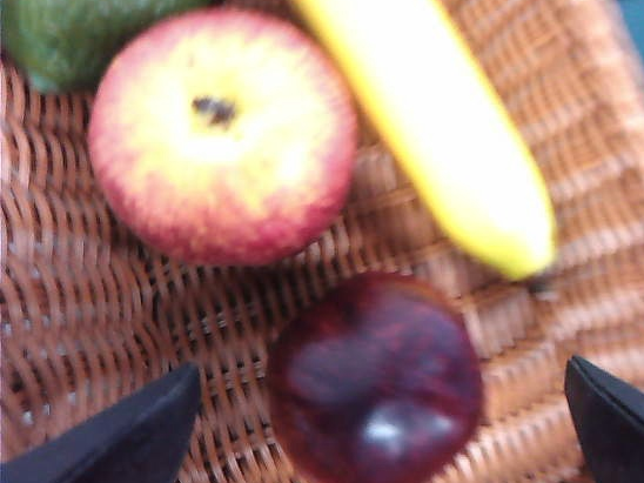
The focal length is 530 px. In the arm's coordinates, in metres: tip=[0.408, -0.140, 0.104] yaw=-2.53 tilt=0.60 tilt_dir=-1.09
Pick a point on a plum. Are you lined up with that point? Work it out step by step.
Plum: pixel (377, 382)
Spot straight below the gripper: (387, 374)
Offset right in the picture ≈ -0.003 m
Offset up in the picture ≈ -0.002 m
Picture right, in the arm's axes = (cos(yaw), sin(yaw)) = (cos(-2.53), sin(-2.53)) = (-0.819, -0.574)
Picture up, in the arm's axes = (-sin(yaw), cos(yaw)) = (0.574, -0.819)
Move = offset right * picture right + offset up * picture up = -0.003 * (-0.819, -0.574) + (-0.002) * (0.574, -0.819) = (0.001, 0.003) m
New position = tip + move = (0.408, -0.140) + (0.001, 0.003) = (0.409, -0.137) m
Length of the move = sqrt(0.001^2 + 0.003^2) = 0.003 m
Lined up (within 0.02 m)? 0.003 < 0.02, so yes
